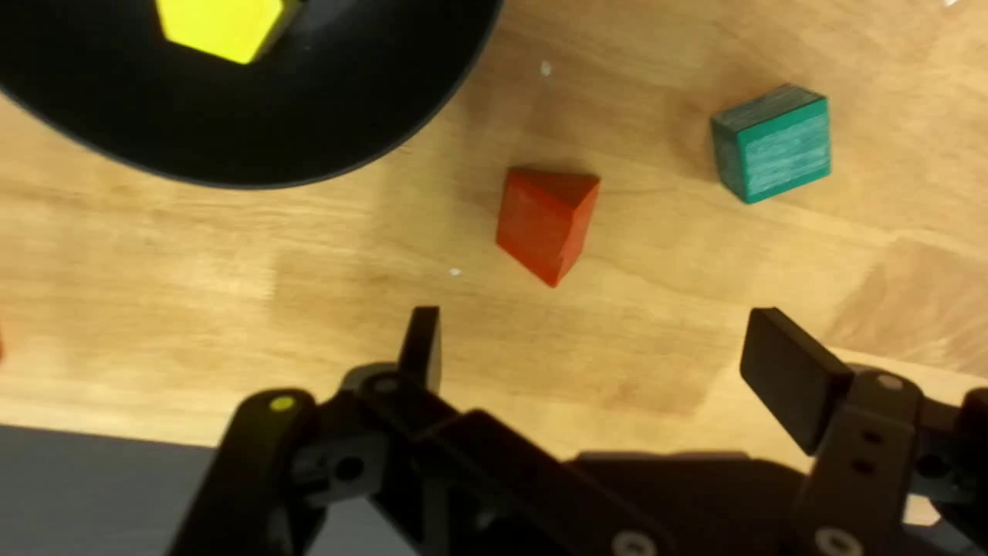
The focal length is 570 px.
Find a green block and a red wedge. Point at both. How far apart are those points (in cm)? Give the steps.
Green block: pixel (783, 147), depth ≈ 24.7 cm
Red wedge: pixel (533, 219), depth ≈ 25.0 cm
Difference in the image plane ≈ 11.3 cm
Depth difference = 25.0 - 24.7 = 0.3 cm
Total distance = √(difference in the image plane² + depth difference²) = √(11.3² + 0.3²) = 11.3 cm
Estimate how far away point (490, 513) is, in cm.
8.2
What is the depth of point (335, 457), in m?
0.11
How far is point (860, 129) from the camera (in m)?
0.28
